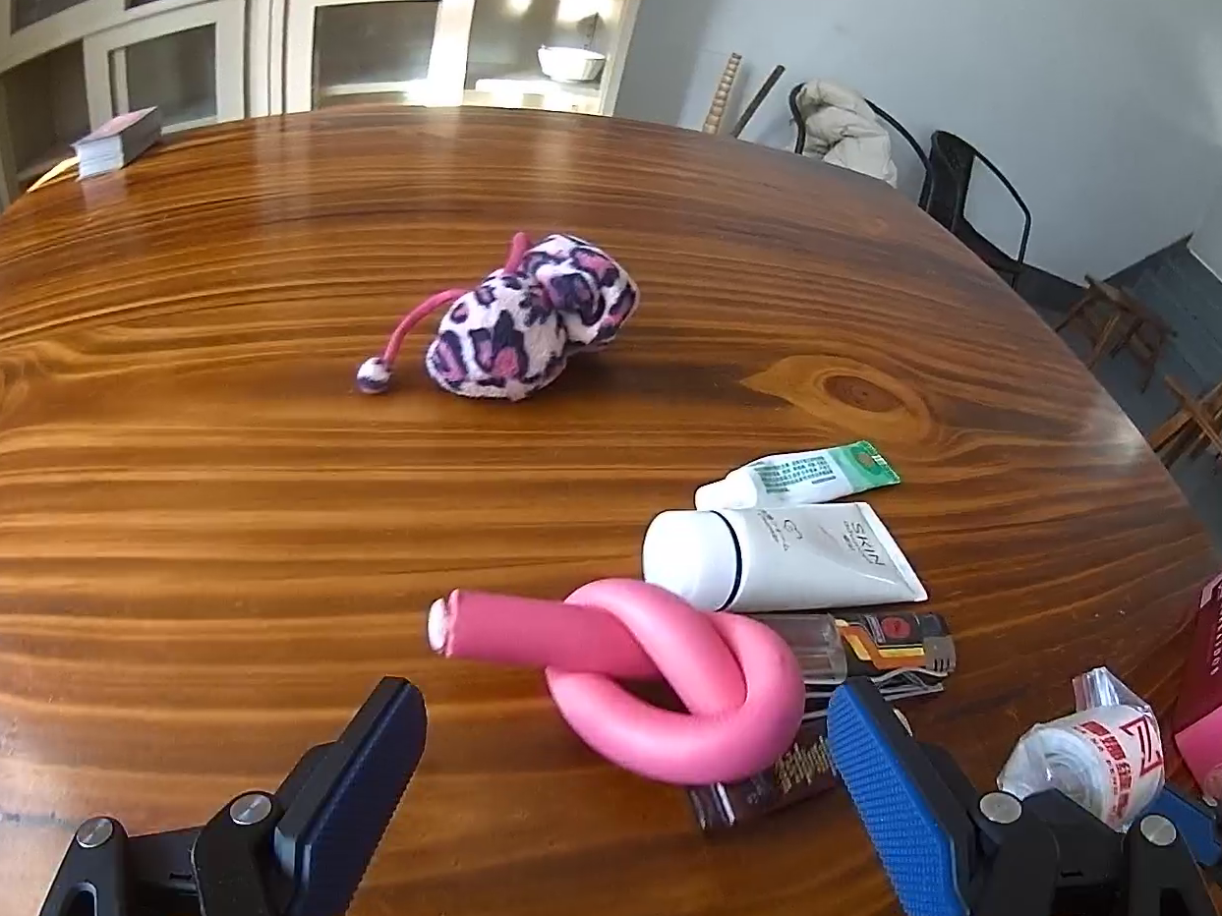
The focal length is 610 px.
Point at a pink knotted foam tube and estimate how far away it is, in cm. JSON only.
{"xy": [732, 672], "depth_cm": 12.9}
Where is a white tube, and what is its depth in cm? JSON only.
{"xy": [787, 557], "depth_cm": 16.5}
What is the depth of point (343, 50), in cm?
97.1
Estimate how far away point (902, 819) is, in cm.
7.7
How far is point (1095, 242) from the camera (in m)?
2.409
